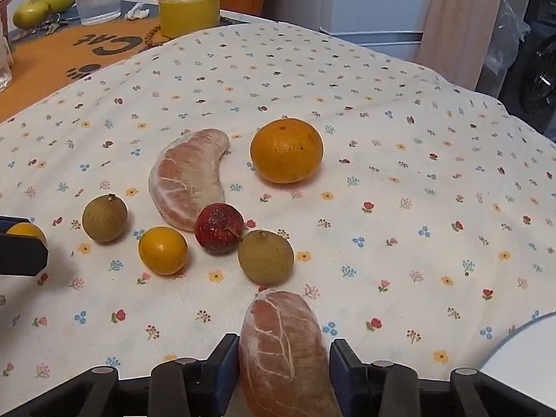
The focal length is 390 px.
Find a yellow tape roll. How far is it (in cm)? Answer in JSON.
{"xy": [191, 11], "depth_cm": 39.2}
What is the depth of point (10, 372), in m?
0.149
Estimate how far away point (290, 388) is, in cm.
11.4
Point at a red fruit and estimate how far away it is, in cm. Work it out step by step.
Location: (220, 224)
Edges: (211, 253), (226, 203)
Size in pixels = √((226 − 211)² + (253 − 203)²) = 52 px
Physical size ≈ 2.7 cm
Distance = focal length × physical size ÷ size in pixels = 390 × 2.7 ÷ 52 = 20.2 cm
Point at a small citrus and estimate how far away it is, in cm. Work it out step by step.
Location: (286, 150)
Edges: (251, 158), (322, 144)
Size in pixels = √((322 − 251)² + (158 − 144)²) = 72 px
Physical size ≈ 4.4 cm
Distance = focal length × physical size ÷ size in pixels = 390 × 4.4 ÷ 72 = 23.8 cm
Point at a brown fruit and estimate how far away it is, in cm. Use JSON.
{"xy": [106, 213], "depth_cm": 19.4}
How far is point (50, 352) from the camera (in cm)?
16.0
